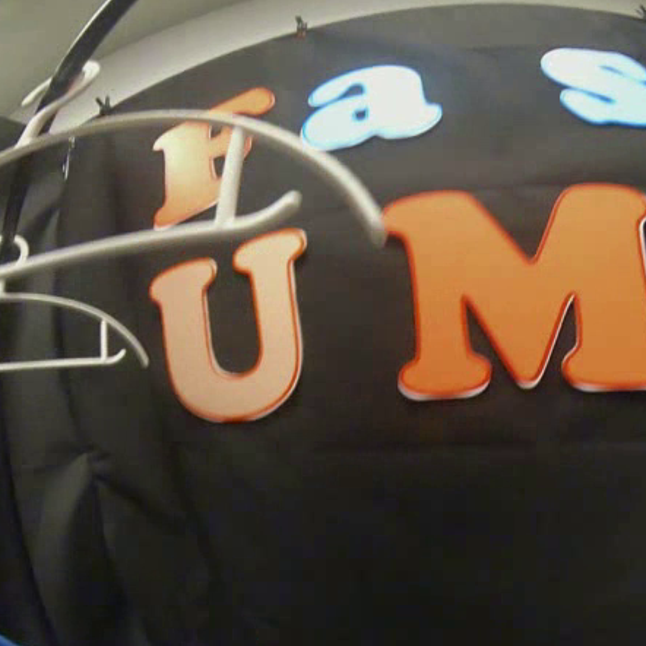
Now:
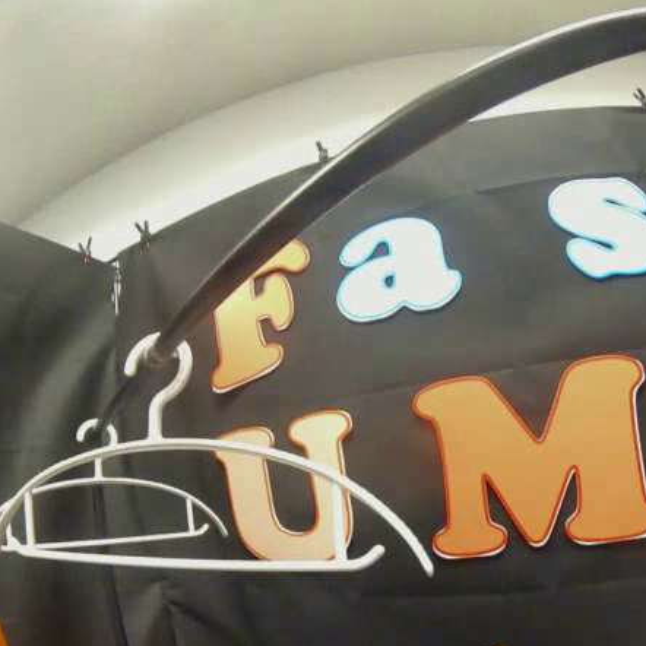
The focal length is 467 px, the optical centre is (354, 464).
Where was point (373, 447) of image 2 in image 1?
[331, 272]
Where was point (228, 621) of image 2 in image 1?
[161, 500]
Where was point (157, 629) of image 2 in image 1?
[81, 510]
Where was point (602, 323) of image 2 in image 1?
[601, 161]
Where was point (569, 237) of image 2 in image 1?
[563, 88]
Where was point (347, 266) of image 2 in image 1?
[314, 106]
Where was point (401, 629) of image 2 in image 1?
[355, 497]
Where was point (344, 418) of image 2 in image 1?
[297, 238]
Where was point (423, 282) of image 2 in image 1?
[398, 115]
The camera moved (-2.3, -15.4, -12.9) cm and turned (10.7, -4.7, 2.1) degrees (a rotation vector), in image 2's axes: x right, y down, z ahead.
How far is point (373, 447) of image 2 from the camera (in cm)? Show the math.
Match in image 1: (331, 272)
Lens distortion: too large to triangulate
Estimated depth ≈ 79.7 cm
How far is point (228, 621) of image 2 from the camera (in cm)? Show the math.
Match in image 1: (161, 500)
Lens distortion: too large to triangulate
Estimated depth ≈ 97.9 cm
